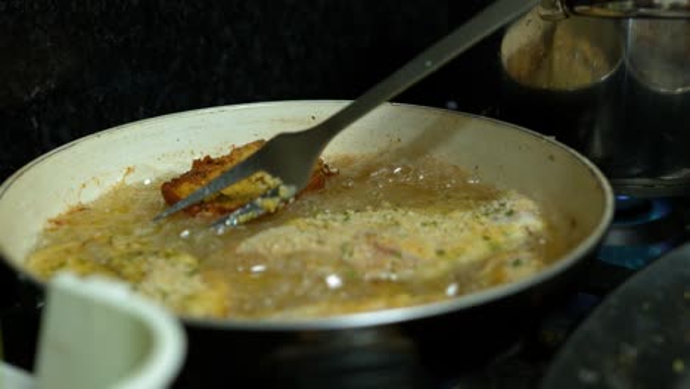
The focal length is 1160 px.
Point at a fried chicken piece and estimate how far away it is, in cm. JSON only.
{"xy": [235, 190], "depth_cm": 51.4}
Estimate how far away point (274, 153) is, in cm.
50.8
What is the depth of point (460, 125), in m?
0.555
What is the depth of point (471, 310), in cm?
38.6
